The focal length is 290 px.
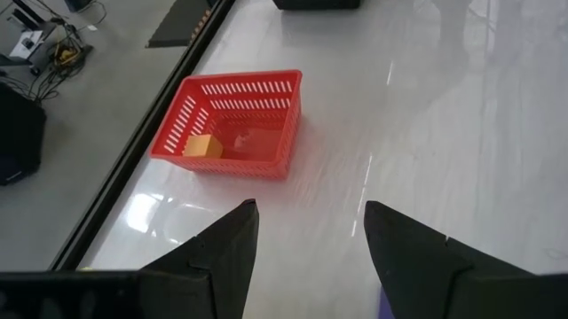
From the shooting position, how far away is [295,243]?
10.62 inches

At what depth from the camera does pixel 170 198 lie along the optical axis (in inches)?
13.35

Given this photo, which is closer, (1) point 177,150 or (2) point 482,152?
(2) point 482,152

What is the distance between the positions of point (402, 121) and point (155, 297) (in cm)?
29.8

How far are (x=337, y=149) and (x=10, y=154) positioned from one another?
2343mm

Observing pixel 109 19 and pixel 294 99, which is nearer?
pixel 294 99

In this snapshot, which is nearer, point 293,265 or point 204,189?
point 293,265

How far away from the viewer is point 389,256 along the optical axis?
8.6 cm

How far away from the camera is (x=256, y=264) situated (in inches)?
10.69

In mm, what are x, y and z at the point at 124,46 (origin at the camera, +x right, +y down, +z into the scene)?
(-1344, -961, 2364)

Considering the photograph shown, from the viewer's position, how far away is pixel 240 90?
1.089 ft

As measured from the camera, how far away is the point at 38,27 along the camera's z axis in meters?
2.644

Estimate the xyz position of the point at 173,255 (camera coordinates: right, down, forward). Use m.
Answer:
(-0.025, 0.021, 0.064)

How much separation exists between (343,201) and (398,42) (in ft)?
0.706

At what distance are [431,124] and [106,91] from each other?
7.949 feet

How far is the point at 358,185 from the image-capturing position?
278 mm

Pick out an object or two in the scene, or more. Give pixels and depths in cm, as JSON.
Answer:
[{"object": "glossy white counter", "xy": [426, 115], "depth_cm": 29.1}]

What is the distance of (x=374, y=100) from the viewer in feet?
1.044
